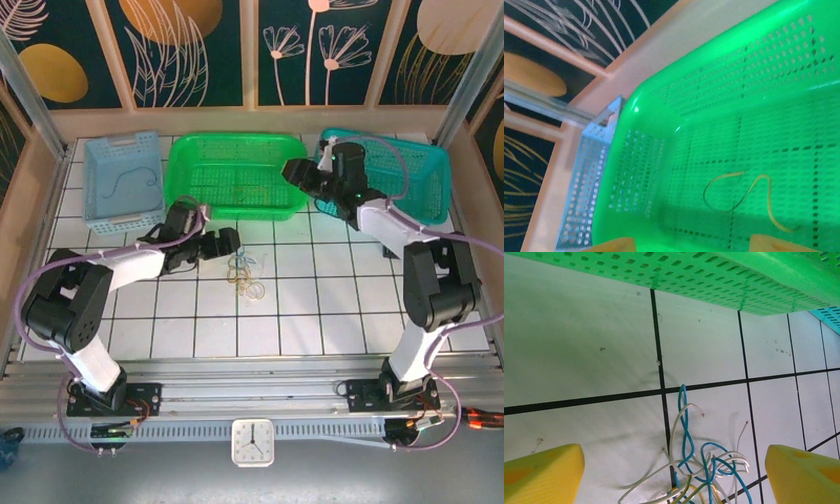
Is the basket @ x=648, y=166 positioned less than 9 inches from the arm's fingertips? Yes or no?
no
